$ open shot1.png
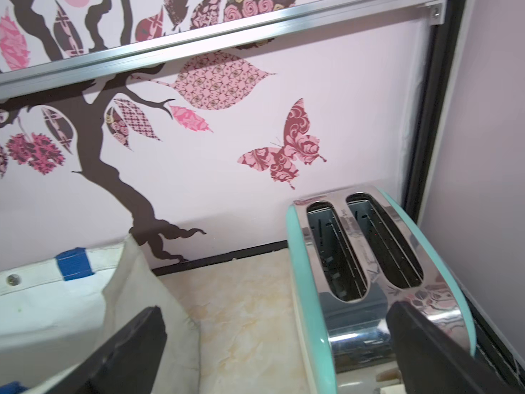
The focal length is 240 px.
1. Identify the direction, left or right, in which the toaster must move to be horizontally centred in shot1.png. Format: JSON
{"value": "left"}
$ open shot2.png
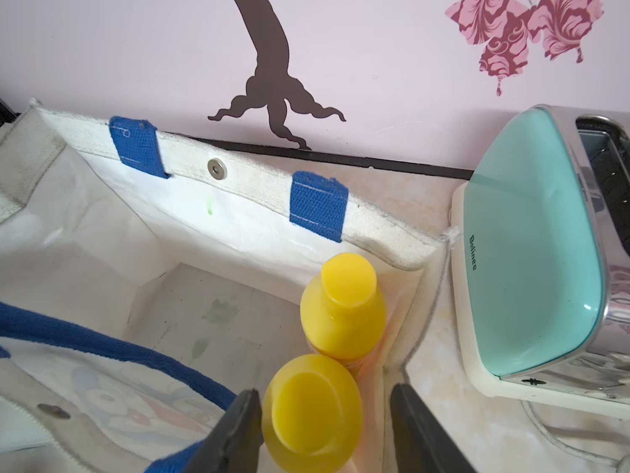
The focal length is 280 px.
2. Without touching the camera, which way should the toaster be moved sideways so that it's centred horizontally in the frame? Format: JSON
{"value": "left"}
